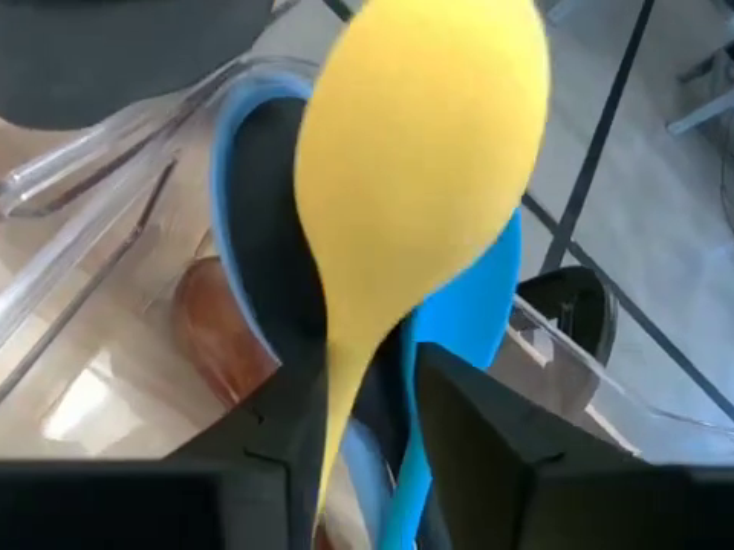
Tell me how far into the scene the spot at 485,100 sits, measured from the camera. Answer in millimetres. ~81 millimetres.
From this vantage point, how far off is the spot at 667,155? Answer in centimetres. ~265.1 centimetres.
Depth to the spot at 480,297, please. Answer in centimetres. ~13.1 centimetres.
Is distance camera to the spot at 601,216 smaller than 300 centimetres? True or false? True.
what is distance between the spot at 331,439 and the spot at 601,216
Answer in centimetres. ~224.1 centimetres.
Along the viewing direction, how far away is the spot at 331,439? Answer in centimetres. ~10.8 centimetres.
